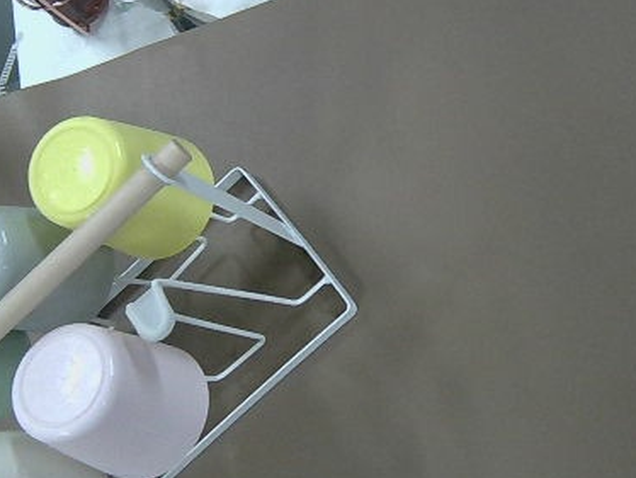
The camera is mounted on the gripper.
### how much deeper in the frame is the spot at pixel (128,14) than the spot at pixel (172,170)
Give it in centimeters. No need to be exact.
37

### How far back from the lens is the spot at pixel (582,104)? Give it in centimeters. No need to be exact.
48

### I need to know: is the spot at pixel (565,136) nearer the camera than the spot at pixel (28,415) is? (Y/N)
N

